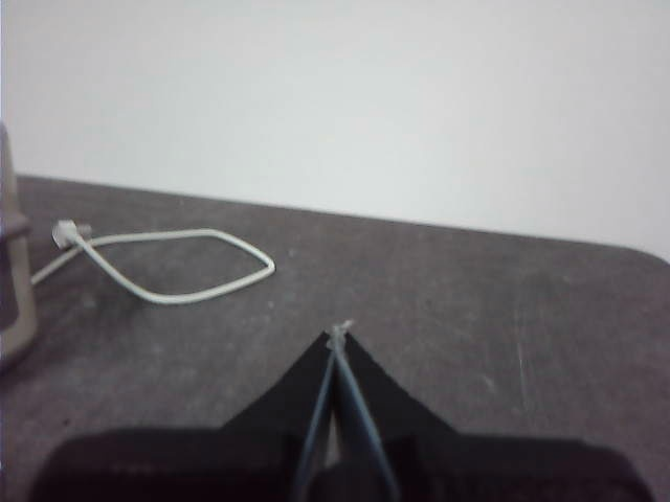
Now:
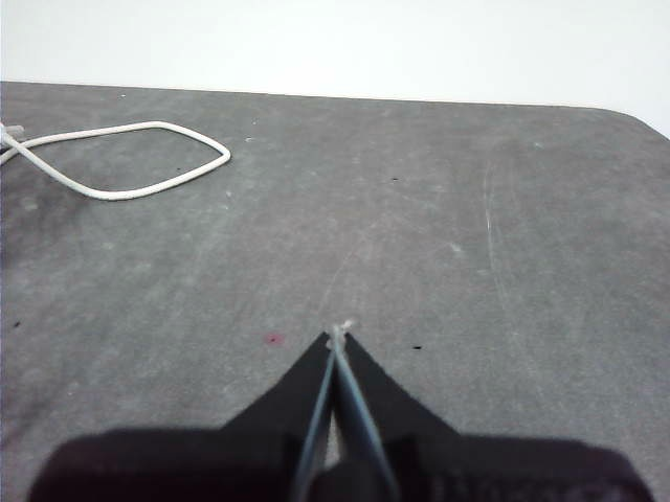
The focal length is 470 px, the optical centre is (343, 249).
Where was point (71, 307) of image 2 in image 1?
[118, 410]
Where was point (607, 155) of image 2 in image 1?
[636, 296]
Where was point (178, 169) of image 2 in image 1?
[226, 278]
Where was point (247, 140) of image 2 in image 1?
[291, 254]
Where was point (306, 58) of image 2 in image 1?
[349, 182]
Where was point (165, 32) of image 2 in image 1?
[227, 152]
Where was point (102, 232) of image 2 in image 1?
[152, 335]
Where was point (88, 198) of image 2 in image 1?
[142, 300]
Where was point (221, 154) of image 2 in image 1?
[266, 265]
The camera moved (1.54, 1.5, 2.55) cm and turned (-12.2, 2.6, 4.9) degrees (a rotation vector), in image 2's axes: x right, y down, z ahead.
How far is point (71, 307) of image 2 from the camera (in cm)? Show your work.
In image 1: (118, 410)
Lens distortion: small
Corrected for the turn = (118, 410) rotated by (12.2, -2.6, -4.9) degrees = (114, 325)
Parallax in x = 114 - 71 = 43 px
Pixels from centre = 114 - 343 = -229 px
Depth = (focal length * move right - pixels from centre * move ahead) / parallax = (470 * 1.54 - (-229) * 2.55) / 43 = (723.8 - (-583.95)) / 43 = 1307.75 / 43 = 30.4 cm
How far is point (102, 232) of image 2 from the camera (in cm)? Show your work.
In image 1: (152, 335)
Lens distortion: small
Corrected for the turn = (152, 335) rotated by (12.2, -2.6, -4.9) degrees = (135, 252)
Parallax in x = 135 - 102 = 33 px
Pixels from centre = 135 - 343 = -208 px
Depth = (focal length * move right - pixels from centre * move ahead) / parallax = (470 * 1.54 - (-208) * 2.55) / 33 = (723.8 - (-530.4)) / 33 = 1254.2 / 33 = 38.0 cm
